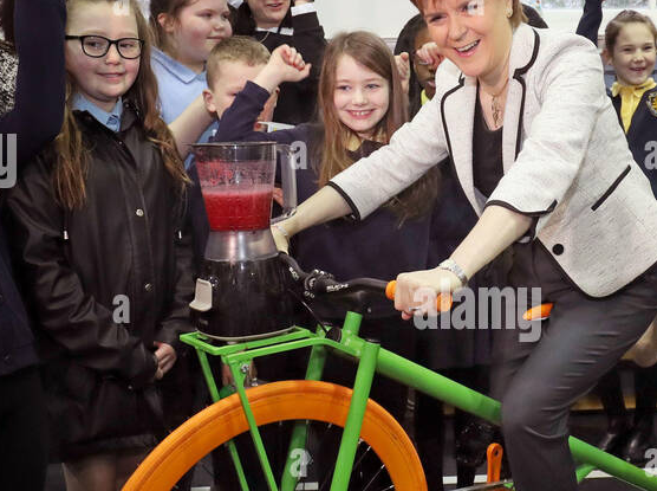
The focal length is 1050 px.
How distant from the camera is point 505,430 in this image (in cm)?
227

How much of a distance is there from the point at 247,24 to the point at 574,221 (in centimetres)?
172

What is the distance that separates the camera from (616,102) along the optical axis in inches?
143

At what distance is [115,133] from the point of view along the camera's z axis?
93.4 inches

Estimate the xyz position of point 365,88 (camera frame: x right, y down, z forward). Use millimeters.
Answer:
(98, -386, 2676)

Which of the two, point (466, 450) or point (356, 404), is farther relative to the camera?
point (466, 450)

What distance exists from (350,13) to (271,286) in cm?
255

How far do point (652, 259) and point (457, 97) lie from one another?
22.4 inches

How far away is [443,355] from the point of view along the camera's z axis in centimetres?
288

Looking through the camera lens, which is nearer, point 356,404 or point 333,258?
point 356,404

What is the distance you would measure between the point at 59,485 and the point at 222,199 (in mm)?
2252

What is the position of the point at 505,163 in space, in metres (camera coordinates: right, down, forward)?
(0.37, -0.17, 2.21)

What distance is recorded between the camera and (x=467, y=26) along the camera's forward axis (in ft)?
6.80

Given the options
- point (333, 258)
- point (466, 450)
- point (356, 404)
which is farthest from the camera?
point (466, 450)

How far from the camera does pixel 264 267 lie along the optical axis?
2.06m

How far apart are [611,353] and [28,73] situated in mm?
1320

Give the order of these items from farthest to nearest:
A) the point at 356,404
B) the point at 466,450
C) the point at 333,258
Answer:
the point at 466,450 → the point at 333,258 → the point at 356,404

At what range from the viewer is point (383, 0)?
4377mm

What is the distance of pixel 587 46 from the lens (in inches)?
84.1

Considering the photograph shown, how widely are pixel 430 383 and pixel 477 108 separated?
1.97 feet

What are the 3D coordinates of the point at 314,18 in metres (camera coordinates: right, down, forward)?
(-0.03, -0.73, 3.55)

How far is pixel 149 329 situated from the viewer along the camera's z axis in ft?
7.99
